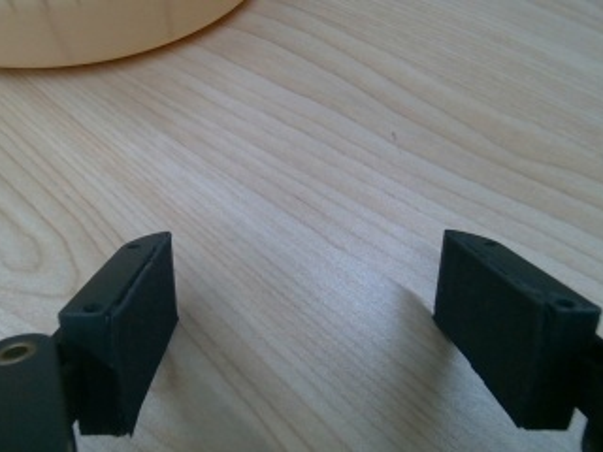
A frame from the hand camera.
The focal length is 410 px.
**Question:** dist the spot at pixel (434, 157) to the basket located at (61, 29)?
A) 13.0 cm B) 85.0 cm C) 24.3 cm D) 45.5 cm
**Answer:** A

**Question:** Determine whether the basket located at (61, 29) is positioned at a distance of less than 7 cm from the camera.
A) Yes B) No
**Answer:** B

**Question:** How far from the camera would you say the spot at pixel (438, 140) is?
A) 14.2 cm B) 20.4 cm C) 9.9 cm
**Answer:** A

